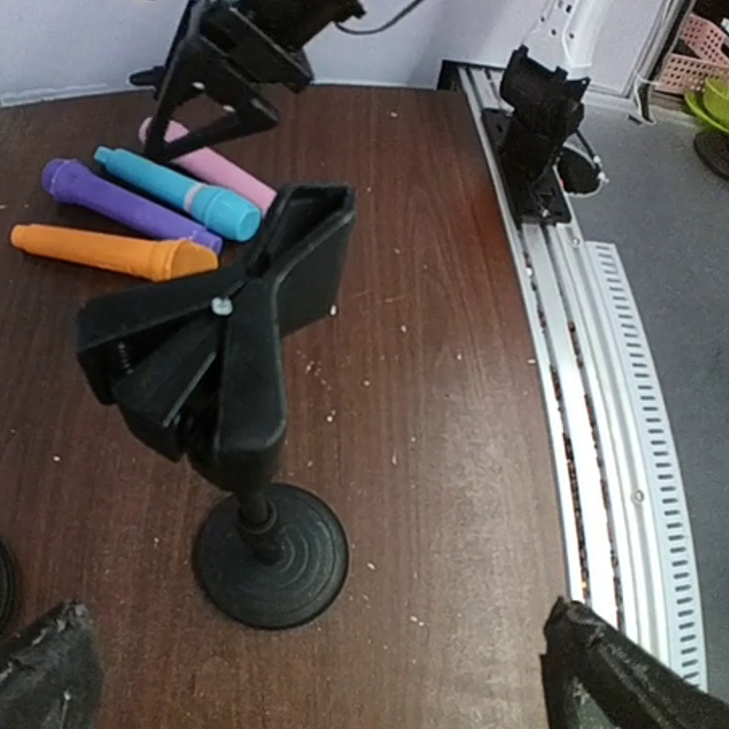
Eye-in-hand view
Should a centred tool travel away from or towards the left side of the frame to grab the orange microphone seen at (158, 261)? Answer: towards
If the image centre were the origin and the x-axis pointed left, would the orange microphone seen at (158, 261)'s x value be positive or negative? Answer: positive
